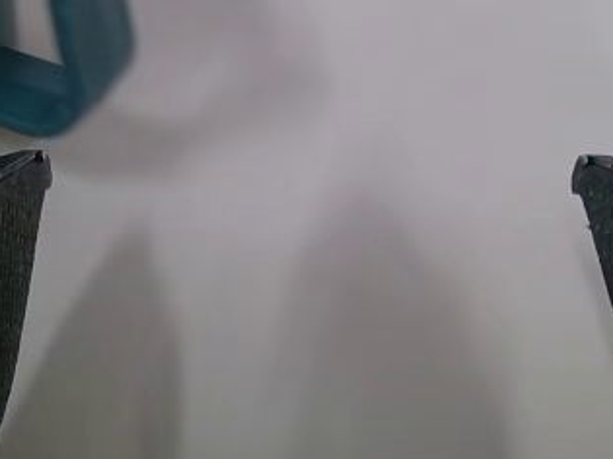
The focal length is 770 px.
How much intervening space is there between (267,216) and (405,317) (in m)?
0.03

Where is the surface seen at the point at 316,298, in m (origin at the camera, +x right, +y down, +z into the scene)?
(0.001, 0.011, 0.125)

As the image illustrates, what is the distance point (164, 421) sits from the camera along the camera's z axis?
11.0cm

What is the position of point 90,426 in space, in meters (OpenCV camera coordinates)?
(-0.030, 0.027, 0.106)

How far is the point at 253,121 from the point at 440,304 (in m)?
0.05

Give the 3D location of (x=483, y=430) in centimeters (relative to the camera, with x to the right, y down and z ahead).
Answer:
(2.5, 2.9, 11.7)

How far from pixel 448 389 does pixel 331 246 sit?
2.9 cm

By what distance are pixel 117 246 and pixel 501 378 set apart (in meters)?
0.06

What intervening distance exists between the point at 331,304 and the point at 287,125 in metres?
0.04

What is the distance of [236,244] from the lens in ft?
0.42

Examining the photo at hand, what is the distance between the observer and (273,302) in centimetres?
12.3

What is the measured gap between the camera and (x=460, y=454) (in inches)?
4.52

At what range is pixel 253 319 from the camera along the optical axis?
0.12 metres

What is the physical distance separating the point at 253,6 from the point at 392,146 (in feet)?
0.17

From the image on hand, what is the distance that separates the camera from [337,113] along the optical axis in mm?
153

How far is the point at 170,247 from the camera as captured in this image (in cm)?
12.5

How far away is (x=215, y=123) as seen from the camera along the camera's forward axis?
0.476ft

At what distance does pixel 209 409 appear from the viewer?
112mm
